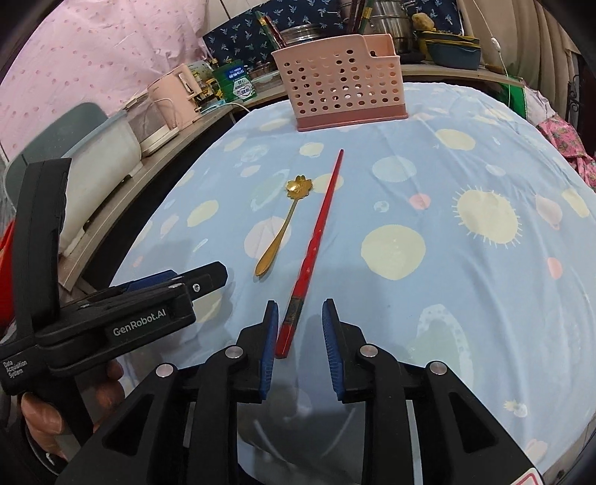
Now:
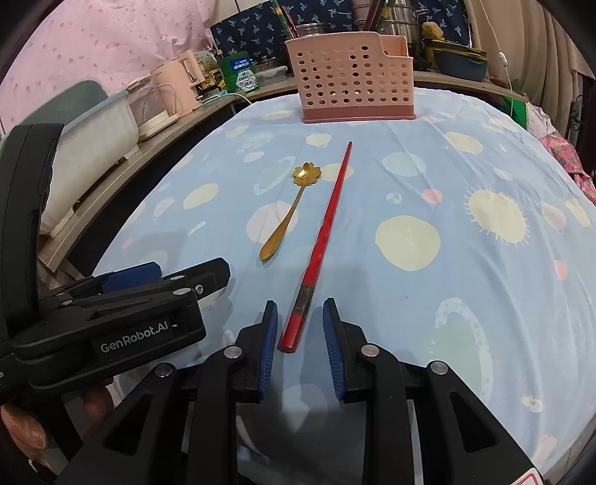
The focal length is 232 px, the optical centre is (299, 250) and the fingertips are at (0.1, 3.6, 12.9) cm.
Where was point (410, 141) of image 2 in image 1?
[400, 144]
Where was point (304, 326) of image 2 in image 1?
[295, 334]
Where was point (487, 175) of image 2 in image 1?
[478, 173]
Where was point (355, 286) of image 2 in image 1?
[342, 297]
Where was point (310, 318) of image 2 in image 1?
[305, 324]
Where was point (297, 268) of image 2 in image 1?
[288, 281]
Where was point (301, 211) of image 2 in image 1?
[294, 225]
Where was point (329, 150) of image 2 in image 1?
[321, 160]
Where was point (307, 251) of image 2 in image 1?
[298, 265]
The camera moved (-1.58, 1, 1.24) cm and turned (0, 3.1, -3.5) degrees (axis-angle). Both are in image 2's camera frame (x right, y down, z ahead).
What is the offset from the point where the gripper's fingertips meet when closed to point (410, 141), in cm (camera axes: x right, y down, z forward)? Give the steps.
In image 1: (400, 144)
Lens distortion: too large to triangulate
Depth ≈ 22.9 cm
Right of the camera ≈ 13.1 cm
Down from the camera ≈ -12.8 cm
From the fingertips = (right, down, depth) − fingertips = (13.1, -12.8, 22.9) − (0.1, 3.6, 12.9) = (13.0, -16.4, 10.0) cm
Would the fingertips close on that exact spot? no
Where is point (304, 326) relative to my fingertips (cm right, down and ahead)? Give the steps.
In image 1: (295, 334)
Lens distortion: small
Without the rotation = (295, 334) rotated by (0, -3.1, 3.5) degrees = (277, 333)
Parallax in x = 277 − 304 = -27 px
Pixels from centre = 277 − 299 = -22 px
Depth = (focal length × move right − pixels from centre × move ahead) ÷ parallax = (232 × (-1.58) − (-22) × 1.24) ÷ (-27) = (-366.56 − (-27.28)) ÷ (-27) = -339.28 ÷ (-27) = 12.6 cm
Right of the camera ≈ 0.3 cm
Down from the camera ≈ 4.3 cm
From the fingertips = (right, down, depth) − fingertips = (0.3, 4.3, 12.6) − (0.1, 3.6, 12.9) = (0.2, 0.7, -0.3) cm
Would the fingertips close on that exact spot? yes
